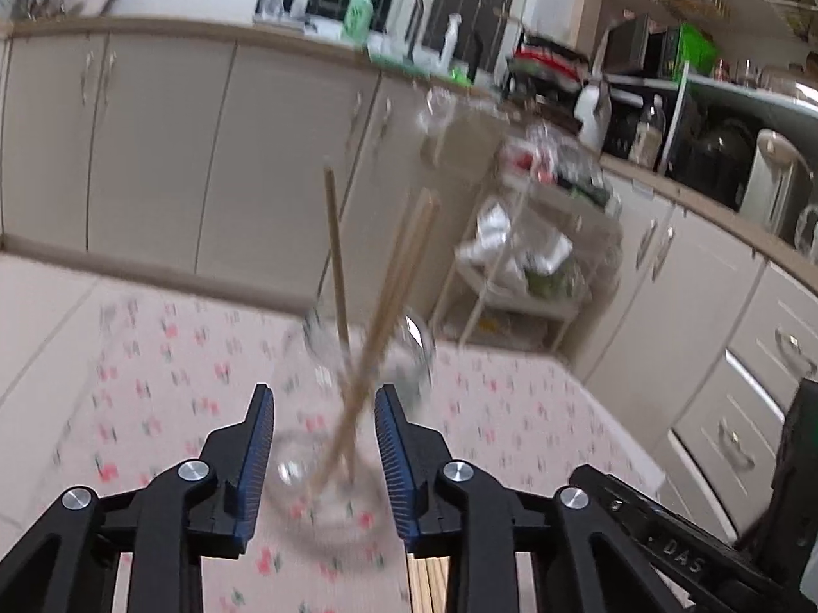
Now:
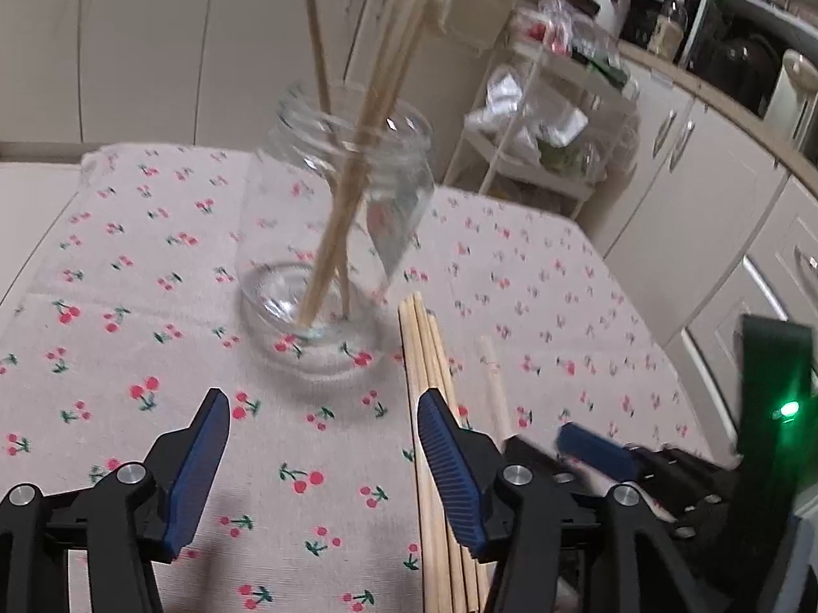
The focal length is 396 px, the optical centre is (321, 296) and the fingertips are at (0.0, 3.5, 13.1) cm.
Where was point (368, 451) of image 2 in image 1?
[371, 594]
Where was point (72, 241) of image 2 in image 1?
[104, 399]
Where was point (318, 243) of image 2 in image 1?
[331, 427]
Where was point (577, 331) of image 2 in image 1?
[558, 471]
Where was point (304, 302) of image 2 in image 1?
[317, 478]
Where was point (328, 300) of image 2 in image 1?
[337, 472]
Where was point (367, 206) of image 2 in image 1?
[373, 397]
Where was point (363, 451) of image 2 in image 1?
[367, 595]
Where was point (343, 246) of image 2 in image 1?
[351, 430]
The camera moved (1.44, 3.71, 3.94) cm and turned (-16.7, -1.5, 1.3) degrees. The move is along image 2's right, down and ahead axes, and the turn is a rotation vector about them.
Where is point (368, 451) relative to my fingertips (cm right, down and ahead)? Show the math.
Match in image 1: (371, 594)
Lens distortion: too large to triangulate
Depth ~ 17.3 cm
Right of the camera ~ 2.2 cm
Down from the camera ~ 7.2 cm
From the fingertips = (right, down, depth) - fingertips = (2.2, 7.2, 17.3) - (0.0, 3.5, 13.1) = (2.2, 3.7, 4.2) cm
If I closed now, would that point be between the fingertips? no
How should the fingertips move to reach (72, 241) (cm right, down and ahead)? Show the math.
Match in image 1: (104, 399)
Lens distortion: too large to triangulate
Depth ~ 21.5 cm
Right of the camera ~ -15.8 cm
Down from the camera ~ -3.5 cm
From the fingertips = (right, down, depth) - fingertips = (-15.8, -3.5, 21.5) - (0.0, 3.5, 13.1) = (-15.8, -7.0, 8.4) cm
If I closed now, would that point be between the fingertips? no
